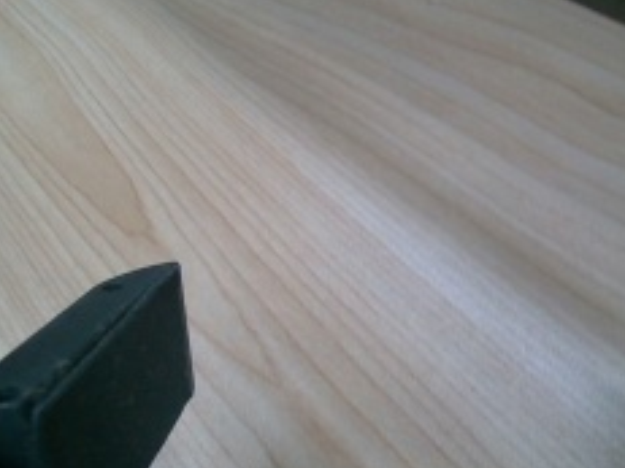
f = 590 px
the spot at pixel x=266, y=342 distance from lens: 0.128 m.
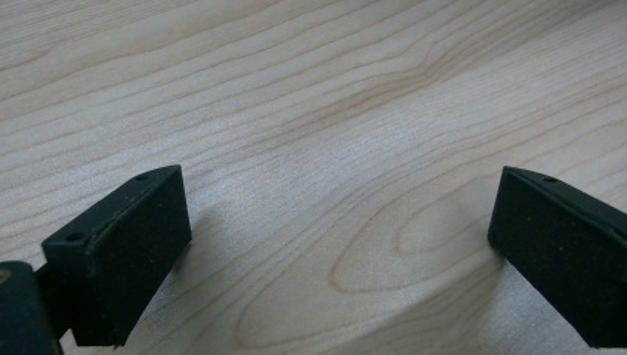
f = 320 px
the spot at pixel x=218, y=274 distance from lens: 0.092 m.
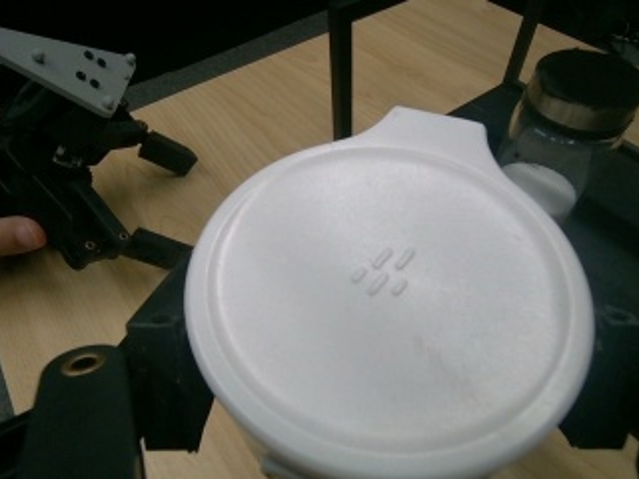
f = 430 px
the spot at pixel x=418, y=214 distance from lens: 0.065 m.
